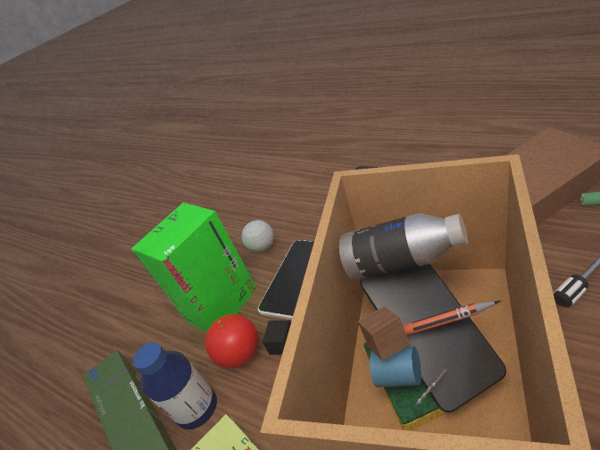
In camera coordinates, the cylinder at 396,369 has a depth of 395 mm.
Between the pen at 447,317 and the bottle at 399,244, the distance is 83 mm.
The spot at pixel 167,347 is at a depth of 602 mm.
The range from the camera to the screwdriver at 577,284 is 465 mm.
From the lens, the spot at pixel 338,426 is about 280 mm away.
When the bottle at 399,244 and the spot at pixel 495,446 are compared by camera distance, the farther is the bottle at 399,244.
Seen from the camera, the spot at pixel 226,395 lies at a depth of 518 mm.
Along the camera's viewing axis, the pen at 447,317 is 401 mm out.
